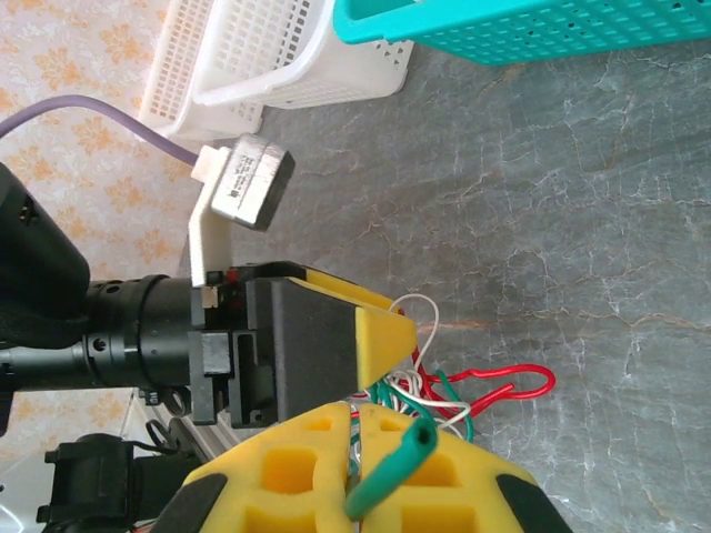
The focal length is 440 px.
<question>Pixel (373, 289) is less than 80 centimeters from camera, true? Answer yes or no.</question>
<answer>yes</answer>
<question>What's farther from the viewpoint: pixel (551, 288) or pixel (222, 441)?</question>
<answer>pixel (222, 441)</answer>
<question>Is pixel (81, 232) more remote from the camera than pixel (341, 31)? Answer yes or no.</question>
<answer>yes</answer>
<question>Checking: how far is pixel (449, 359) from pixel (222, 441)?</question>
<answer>31.1 centimeters</answer>
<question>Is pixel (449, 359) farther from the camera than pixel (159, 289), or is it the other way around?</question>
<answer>pixel (449, 359)</answer>
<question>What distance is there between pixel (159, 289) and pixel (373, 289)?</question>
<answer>16.7 centimeters</answer>
